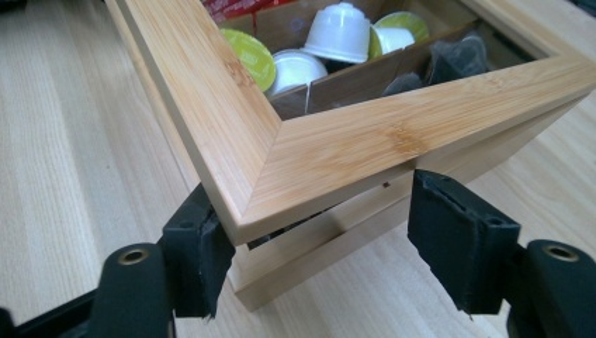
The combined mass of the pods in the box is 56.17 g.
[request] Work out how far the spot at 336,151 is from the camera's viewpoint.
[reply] 8.3 cm
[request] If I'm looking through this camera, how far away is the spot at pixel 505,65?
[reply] 20.3 cm
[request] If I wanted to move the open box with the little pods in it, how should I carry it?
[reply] Keep it level and upright
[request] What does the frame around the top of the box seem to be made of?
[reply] It seems to be made of light-coloured wood, possibly bamboo.
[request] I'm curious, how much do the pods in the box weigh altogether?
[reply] The pods weigh 56.17 g altogether.
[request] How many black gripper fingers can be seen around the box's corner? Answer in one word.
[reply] Two
